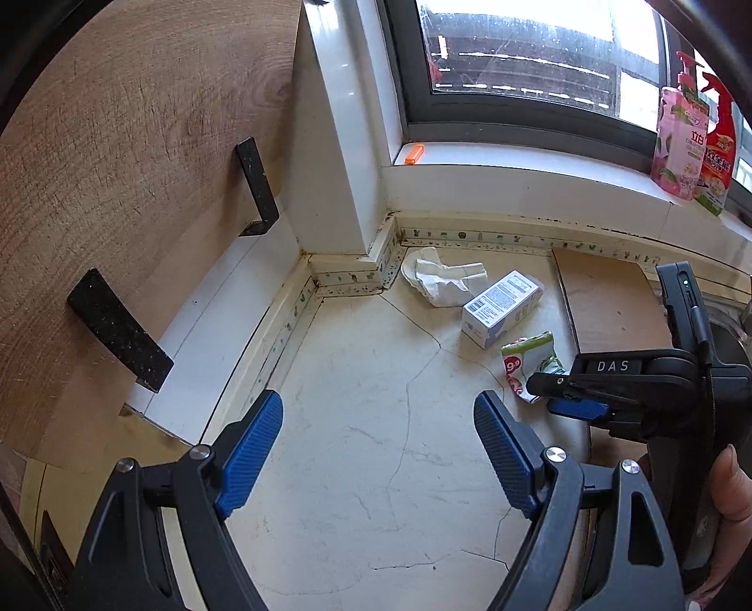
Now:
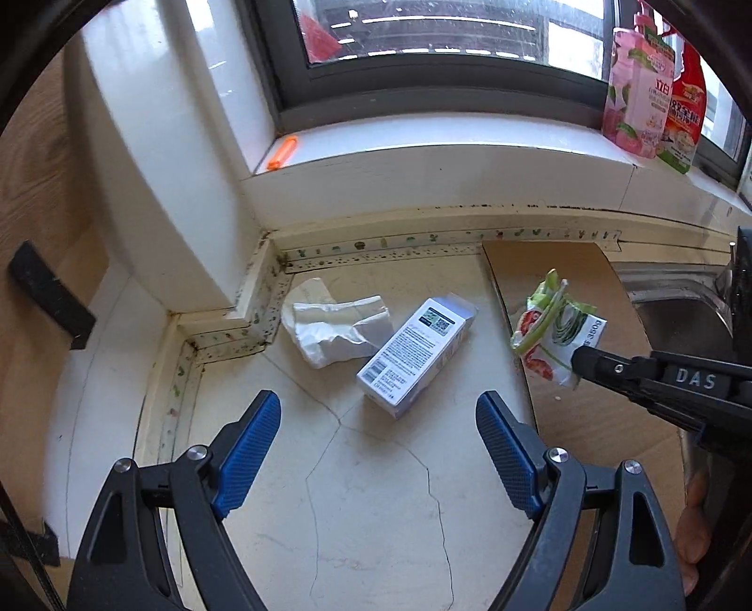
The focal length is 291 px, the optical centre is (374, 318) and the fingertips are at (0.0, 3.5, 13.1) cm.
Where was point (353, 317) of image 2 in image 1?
[460, 275]
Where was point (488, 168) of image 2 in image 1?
[561, 192]
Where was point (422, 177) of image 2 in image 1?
[514, 191]
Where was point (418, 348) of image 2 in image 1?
[506, 297]
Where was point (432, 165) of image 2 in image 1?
[522, 183]
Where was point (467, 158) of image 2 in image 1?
[547, 182]
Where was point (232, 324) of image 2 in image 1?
[362, 266]
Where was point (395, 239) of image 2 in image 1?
[489, 235]
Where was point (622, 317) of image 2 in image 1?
[651, 317]
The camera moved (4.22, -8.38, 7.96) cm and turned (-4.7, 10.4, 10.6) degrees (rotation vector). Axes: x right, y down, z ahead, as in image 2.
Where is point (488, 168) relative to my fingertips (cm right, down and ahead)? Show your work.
Match in image 1: (561, 192)
Lens distortion: too large to triangulate
Estimated depth: about 24.0 cm
Right of the camera: about 11.1 cm
Down from the camera: about -14.6 cm
From the fingertips = (right, down, depth) - fingertips = (11.1, -14.6, 24.0) - (0.0, 3.5, 13.1) = (11.1, -18.1, 10.9) cm
If I closed now, would that point be between the fingertips? no
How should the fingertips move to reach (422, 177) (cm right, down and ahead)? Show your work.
Match in image 1: (514, 191)
Lens distortion: too large to triangulate
Estimated depth: about 25.2 cm
Right of the camera: about 4.6 cm
Down from the camera: about -13.5 cm
From the fingertips = (right, down, depth) - fingertips = (4.6, -13.5, 25.2) - (0.0, 3.5, 13.1) = (4.6, -17.0, 12.1) cm
If I closed now, would that point be between the fingertips? no
